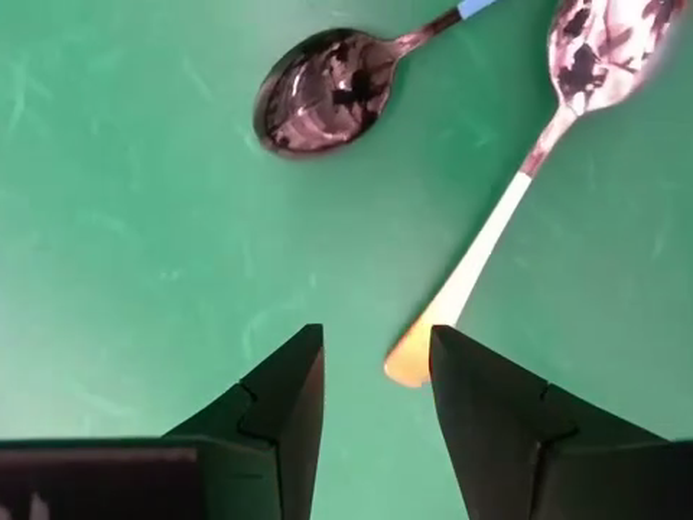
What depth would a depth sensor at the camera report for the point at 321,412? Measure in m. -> 0.095 metres
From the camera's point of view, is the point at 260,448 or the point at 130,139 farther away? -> The point at 130,139
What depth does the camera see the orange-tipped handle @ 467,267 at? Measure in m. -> 0.166 metres
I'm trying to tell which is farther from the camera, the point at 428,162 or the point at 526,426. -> The point at 428,162
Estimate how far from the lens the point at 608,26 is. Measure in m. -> 0.128 metres
